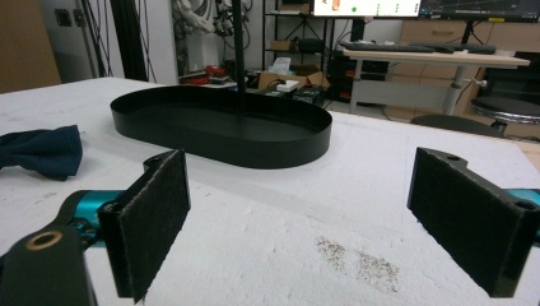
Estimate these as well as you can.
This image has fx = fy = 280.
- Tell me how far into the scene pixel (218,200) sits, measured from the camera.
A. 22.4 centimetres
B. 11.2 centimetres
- A
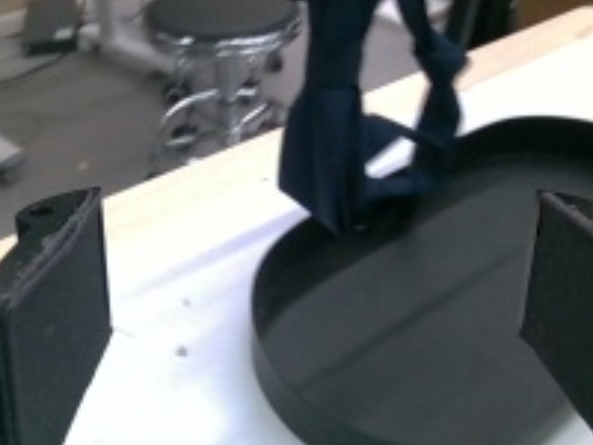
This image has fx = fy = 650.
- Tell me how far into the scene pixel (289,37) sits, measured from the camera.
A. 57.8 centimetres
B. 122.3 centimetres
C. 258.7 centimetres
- B
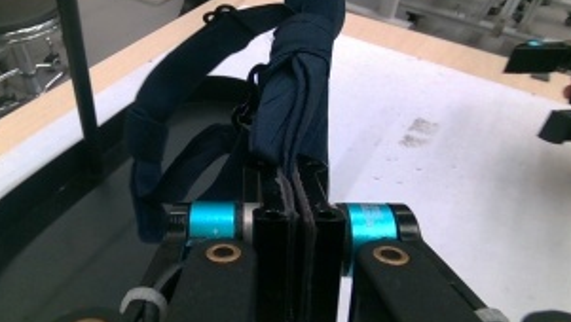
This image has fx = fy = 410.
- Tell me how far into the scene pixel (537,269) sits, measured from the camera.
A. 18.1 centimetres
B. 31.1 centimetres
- B
